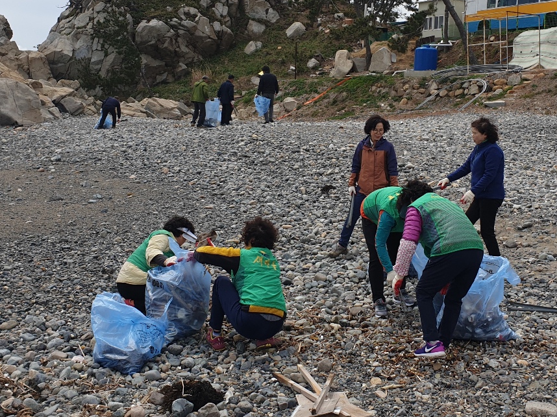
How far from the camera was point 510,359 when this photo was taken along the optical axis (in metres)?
5.80

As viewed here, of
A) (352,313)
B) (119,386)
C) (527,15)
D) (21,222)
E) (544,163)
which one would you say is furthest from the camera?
(527,15)

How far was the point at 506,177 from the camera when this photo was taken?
13.7 m

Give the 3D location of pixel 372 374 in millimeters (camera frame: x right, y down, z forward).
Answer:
(808, 1396, 5764)

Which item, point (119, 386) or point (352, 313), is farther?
point (352, 313)

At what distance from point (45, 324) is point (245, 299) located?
2.65 meters

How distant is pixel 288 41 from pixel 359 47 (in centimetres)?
838

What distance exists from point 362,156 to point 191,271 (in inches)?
109

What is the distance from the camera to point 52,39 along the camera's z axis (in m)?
55.8

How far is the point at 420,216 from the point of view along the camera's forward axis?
5.66 meters

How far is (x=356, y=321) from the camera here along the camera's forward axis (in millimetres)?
6968

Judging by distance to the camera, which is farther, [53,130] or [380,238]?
[53,130]

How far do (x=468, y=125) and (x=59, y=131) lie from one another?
16541mm

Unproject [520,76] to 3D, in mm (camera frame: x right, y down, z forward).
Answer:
(10910, -5937, 28855)

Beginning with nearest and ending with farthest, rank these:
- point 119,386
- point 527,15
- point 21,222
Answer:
1. point 119,386
2. point 21,222
3. point 527,15

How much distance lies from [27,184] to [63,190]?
1.29m

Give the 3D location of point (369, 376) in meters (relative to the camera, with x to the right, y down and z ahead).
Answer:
(0.77, 1.40, 5.73)

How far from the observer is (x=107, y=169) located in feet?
55.7

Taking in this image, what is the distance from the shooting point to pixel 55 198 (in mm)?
14305

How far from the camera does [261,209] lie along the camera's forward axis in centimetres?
1267

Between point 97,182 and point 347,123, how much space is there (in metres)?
11.2

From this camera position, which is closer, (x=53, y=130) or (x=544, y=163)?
(x=544, y=163)

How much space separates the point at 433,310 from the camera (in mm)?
5774
